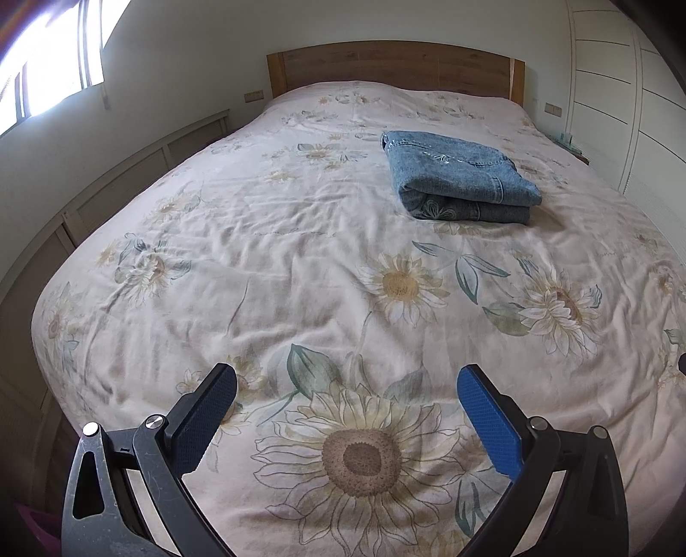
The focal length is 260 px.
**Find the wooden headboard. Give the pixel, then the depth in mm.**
column 390, row 64, 1288 millimeters

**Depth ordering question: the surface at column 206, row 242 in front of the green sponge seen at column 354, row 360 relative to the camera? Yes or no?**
I don't see any green sponge in this image.

